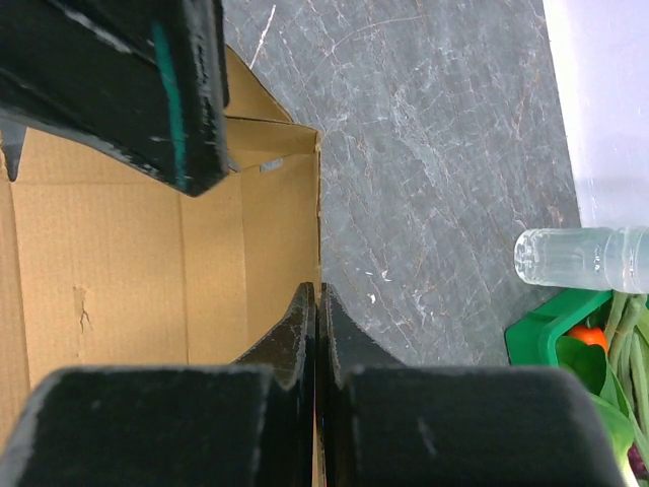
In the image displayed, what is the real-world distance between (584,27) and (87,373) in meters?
0.624

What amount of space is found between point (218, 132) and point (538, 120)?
502 millimetres

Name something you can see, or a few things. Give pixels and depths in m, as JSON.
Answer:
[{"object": "paper box", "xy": [133, 264], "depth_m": 0.253}]

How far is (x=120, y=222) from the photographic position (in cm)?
24.8

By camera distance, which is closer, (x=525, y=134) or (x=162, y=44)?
(x=162, y=44)

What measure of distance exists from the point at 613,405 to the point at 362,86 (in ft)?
1.365

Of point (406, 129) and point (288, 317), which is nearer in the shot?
point (288, 317)

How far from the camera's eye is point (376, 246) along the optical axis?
360mm

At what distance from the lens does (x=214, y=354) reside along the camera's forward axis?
11.10 inches

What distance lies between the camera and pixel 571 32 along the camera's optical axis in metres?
0.489

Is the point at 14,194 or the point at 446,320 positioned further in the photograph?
the point at 446,320

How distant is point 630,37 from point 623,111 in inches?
3.17

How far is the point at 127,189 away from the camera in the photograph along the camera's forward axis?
250 mm

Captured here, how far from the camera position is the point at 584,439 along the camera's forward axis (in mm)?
30

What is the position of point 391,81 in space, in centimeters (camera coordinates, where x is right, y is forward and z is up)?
(6.4, 36.8, 15.1)

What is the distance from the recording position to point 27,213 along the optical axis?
0.741ft

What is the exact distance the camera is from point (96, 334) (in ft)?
0.802

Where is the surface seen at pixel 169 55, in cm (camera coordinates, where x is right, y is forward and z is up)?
(-2.7, 7.0, 3.4)
